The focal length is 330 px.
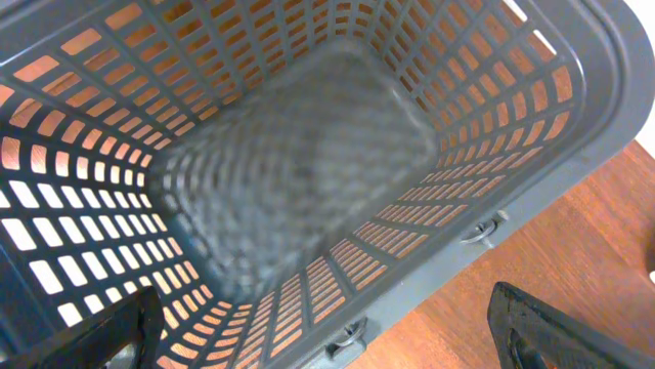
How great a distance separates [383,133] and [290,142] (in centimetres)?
12.9

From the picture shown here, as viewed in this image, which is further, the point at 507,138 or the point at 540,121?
the point at 507,138

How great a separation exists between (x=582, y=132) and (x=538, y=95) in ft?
0.260

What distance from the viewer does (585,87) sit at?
23.2 centimetres

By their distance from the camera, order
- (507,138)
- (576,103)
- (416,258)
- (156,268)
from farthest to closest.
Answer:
(156,268) → (507,138) → (576,103) → (416,258)

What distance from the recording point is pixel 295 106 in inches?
18.13

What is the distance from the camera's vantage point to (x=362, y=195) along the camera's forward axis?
452 millimetres

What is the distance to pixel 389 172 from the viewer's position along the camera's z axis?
1.499ft

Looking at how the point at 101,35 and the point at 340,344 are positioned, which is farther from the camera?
the point at 101,35

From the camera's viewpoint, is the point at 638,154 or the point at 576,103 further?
the point at 638,154

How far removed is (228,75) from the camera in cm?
39.8

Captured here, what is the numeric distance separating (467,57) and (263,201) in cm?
29.3

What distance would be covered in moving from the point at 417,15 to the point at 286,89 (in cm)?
19.4

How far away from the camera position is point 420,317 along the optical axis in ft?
1.509

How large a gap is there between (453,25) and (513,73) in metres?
0.074

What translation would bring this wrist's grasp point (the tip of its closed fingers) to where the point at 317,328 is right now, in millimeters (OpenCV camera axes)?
(-6, 53, 107)

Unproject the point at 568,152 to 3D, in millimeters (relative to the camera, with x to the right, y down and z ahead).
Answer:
(152, -21, 209)

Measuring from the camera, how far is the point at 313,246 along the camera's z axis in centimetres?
44.2

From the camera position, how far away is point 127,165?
1.280 ft

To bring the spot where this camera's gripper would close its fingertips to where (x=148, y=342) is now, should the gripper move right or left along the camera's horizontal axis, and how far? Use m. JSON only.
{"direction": "left", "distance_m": 0.047}

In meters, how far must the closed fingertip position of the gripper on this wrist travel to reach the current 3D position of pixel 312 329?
0.122

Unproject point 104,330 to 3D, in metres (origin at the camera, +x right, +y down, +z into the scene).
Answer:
(-0.048, 0.031, 0.071)

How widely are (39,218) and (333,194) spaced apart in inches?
11.90

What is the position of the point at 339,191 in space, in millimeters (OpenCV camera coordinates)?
(14, 8, 451)

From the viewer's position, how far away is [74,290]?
0.785 feet

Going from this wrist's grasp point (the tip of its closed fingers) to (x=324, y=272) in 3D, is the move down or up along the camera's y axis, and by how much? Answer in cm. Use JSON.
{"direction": "down", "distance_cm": 5.3}

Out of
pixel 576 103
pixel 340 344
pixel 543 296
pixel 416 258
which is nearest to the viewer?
pixel 340 344
